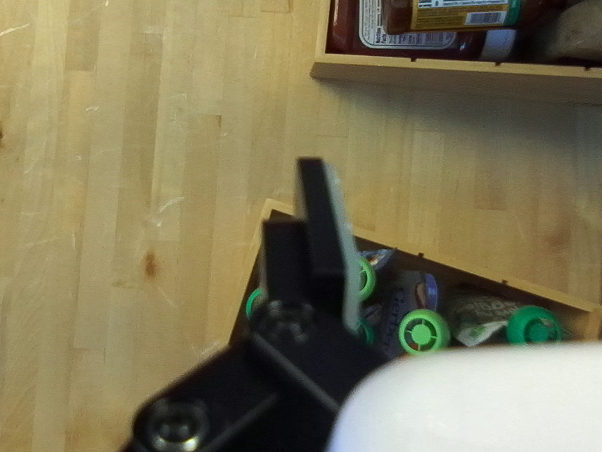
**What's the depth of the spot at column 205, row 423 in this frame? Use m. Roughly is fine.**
0.10 metres.

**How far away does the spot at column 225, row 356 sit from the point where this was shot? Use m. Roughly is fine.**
0.12 metres.

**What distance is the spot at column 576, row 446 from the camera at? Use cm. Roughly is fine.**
8 centimetres.

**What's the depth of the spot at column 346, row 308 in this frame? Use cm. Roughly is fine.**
12 centimetres.

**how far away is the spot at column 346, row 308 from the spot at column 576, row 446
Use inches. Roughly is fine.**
2 inches.

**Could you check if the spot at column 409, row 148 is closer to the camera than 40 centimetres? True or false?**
False.

